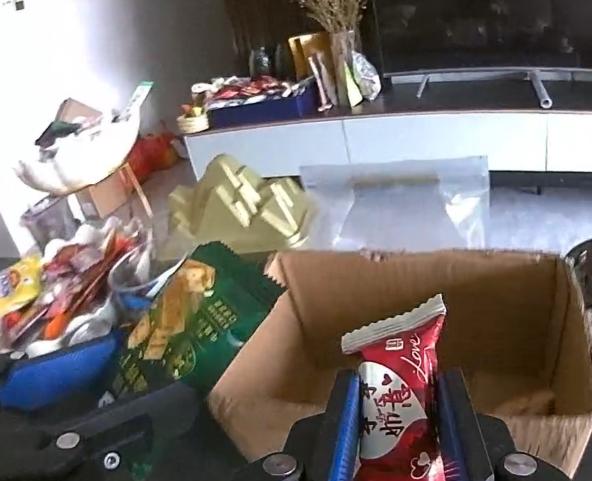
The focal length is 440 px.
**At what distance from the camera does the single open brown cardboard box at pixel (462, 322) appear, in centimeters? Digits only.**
33.6

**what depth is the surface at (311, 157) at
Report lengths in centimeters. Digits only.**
146.4

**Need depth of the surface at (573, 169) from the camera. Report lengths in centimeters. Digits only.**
113.9

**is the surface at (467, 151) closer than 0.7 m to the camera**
No

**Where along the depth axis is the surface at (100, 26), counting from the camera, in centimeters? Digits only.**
230.3

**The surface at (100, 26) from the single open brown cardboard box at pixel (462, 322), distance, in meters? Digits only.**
2.790

